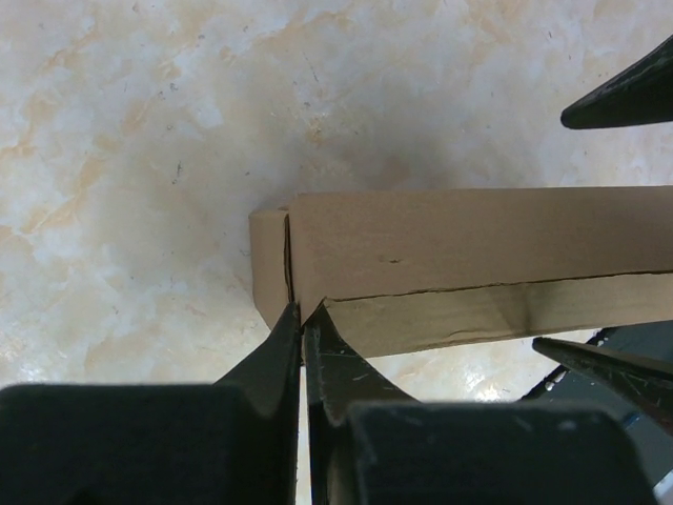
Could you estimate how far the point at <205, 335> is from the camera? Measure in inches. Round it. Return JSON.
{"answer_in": 9}
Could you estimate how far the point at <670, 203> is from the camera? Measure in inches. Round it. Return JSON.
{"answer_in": 7}
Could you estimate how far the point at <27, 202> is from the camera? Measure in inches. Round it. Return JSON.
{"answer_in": 8}
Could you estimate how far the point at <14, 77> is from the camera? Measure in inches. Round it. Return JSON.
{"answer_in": 8}
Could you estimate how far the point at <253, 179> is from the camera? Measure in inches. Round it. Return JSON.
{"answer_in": 9}
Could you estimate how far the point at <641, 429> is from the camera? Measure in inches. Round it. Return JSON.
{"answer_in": 13}
